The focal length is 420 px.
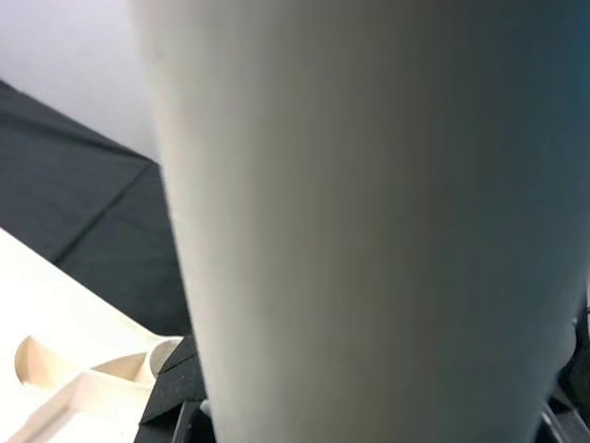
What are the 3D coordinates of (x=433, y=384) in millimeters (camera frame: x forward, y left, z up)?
(59, -20, -23)

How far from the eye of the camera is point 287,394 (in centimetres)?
6.1

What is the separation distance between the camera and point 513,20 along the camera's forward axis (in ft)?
0.137

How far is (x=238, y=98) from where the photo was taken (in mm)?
49

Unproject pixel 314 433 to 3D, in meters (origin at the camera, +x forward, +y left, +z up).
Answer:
(0.062, -0.003, -0.031)

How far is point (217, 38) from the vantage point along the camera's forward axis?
48mm

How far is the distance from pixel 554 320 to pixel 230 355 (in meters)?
0.048

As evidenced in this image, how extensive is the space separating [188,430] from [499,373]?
0.048m

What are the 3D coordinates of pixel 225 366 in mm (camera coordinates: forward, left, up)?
(65, 10, -22)

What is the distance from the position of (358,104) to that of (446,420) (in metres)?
0.047

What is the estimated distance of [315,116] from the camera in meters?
0.046

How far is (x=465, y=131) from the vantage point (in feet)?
0.149

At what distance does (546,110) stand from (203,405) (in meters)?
0.066

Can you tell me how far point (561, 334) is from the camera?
0.212 feet

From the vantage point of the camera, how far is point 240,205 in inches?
2.10

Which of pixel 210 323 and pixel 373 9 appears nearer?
pixel 373 9

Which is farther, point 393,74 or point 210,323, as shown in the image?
point 210,323

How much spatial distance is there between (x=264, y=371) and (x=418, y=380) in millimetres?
22

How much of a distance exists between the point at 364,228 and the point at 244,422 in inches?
1.48

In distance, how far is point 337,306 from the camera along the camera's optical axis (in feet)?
0.180
